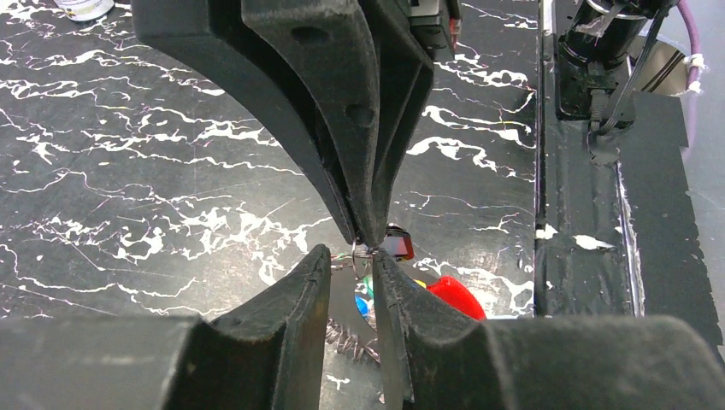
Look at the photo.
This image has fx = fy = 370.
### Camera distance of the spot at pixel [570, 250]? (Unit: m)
Approximately 0.299 m

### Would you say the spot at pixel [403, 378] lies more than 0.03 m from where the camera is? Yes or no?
Yes

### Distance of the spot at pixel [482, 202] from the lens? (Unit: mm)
Approximately 322 mm

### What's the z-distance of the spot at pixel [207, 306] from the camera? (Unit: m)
Approximately 0.291 m

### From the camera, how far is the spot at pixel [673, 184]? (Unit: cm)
Approximately 31.8 cm

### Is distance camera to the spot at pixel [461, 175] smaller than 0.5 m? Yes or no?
Yes

